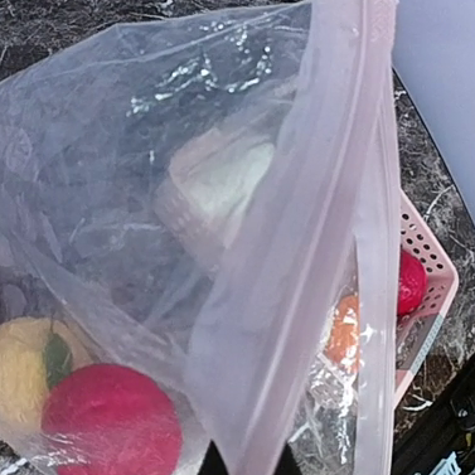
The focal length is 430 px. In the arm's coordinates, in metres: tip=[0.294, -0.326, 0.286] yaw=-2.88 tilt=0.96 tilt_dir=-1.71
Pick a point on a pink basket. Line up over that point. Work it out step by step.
Pink basket: pixel (418, 328)
Where the gripper would land: (83, 381)
Offset right in the image ~ 0.318 m
Offset up in the image ~ 0.046 m
Image right, in the arm's axes = (cos(yaw), sin(yaw)) = (cos(-2.88), sin(-2.88)) = (-0.966, -0.259)
Image up, in the arm's axes = (-sin(yaw), cos(yaw)) = (0.259, -0.966)
Move = offset right * image right + offset up * image up = 0.318 * (-0.966, -0.259) + 0.046 * (0.259, -0.966) = (-0.295, -0.127) m
New position = tip + move = (0.294, -0.326) + (-0.295, -0.127) = (-0.001, -0.453) m
Distance to move = sqrt((-0.295)**2 + (-0.127)**2) = 0.321 m
Already lined up (within 0.02 m)? 0.321 >= 0.02, so no
